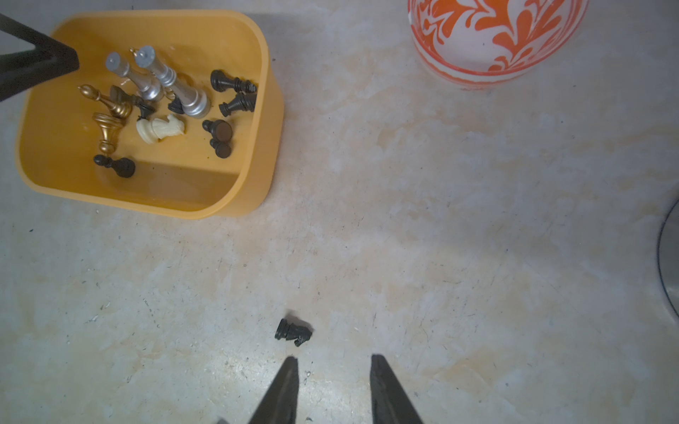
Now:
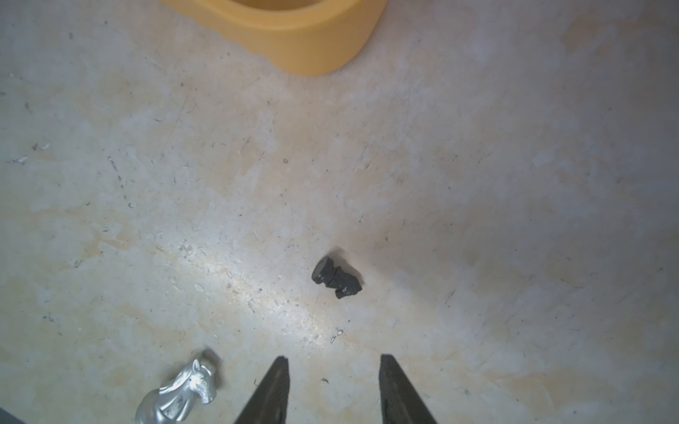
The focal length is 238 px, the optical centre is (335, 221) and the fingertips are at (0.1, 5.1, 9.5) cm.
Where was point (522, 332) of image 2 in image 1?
[435, 330]
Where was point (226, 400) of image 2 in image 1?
out of view
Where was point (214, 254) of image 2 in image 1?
[213, 342]
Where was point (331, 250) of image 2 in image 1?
[286, 313]
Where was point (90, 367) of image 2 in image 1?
out of view
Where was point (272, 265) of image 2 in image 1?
[251, 337]
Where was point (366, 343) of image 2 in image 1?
[329, 376]
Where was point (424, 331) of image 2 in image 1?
[366, 353]
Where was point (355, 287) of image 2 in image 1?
[307, 334]
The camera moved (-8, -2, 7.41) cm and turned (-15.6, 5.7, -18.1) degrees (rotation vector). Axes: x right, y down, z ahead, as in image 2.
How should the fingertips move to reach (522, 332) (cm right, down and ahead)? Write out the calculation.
In image 1: (435, 330)
Lens distortion: small
With the camera's turn undone = (435, 330) rotated by (15.6, -5.7, 18.1) degrees = (376, 276)
Parallax in x = 376 - 522 = -146 px
Pixels from centre = 376 - 335 = 41 px
Depth = (focal length * move right - pixels from centre * move ahead) / parallax = (238 * (-8) - 41 * 7.41) / (-146) = (-1904 - 303.81) / (-146) = -2207.81 / (-146) = 15.1 cm
Right of the camera ≈ 11.9 cm
Down from the camera ≈ 6.5 cm
Offset = (right, down, depth) - fingertips = (11.9, 6.5, 15.1) - (0.1, 5.1, 9.5) = (11.8, 1.4, 5.6) cm
If I closed now, would that point be between the fingertips? no
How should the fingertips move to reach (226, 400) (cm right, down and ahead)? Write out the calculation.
In image 1: out of view, so can't triangulate
Estimated depth ≈ 17.8 cm
Right of the camera ≈ -8.2 cm
Down from the camera ≈ 12.4 cm
Offset = (right, down, depth) - fingertips = (-8.2, 12.4, 17.8) - (0.1, 5.1, 9.5) = (-8.3, 7.3, 8.3) cm
If I closed now, would that point be between the fingertips? no
